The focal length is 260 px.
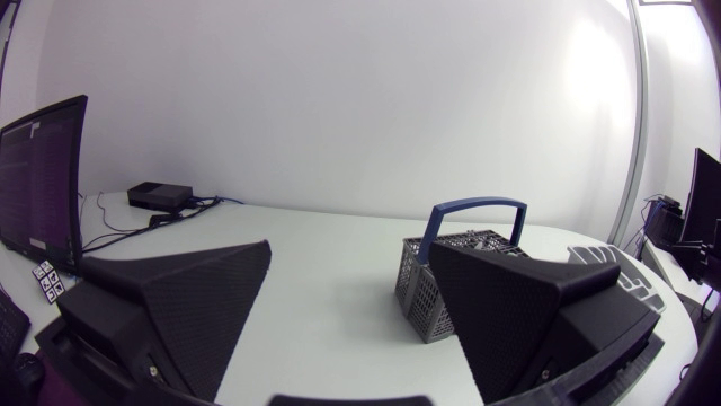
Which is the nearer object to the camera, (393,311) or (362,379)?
(362,379)

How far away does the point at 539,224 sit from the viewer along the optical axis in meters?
0.838

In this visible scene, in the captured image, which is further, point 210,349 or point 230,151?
point 230,151

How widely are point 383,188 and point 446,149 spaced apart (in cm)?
23.6

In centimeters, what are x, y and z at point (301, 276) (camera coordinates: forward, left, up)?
(48.3, 9.7, -18.6)

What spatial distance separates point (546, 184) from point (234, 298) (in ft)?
3.542

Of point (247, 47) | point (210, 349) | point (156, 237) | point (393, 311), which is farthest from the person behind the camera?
point (247, 47)

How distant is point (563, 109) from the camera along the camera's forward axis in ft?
2.278

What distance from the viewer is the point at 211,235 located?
58.4 centimetres

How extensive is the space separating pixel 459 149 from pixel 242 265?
0.787 m

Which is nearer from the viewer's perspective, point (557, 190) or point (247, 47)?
point (247, 47)

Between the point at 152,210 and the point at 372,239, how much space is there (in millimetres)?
704

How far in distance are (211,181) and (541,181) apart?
1.213 meters

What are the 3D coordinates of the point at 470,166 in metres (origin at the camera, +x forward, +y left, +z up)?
(0.769, -0.393, 0.058)

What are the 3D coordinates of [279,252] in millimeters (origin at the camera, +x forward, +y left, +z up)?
(562, 162, -157)

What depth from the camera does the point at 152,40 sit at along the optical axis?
2.055ft

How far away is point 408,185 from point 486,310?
743 mm

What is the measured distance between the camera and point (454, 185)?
789 mm

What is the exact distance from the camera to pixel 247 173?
0.783 metres

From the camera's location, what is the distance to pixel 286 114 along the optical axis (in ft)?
2.388

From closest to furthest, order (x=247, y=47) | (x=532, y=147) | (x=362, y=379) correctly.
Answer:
1. (x=362, y=379)
2. (x=247, y=47)
3. (x=532, y=147)

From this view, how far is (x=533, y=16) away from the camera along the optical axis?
593 millimetres

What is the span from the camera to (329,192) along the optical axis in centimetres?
79.9
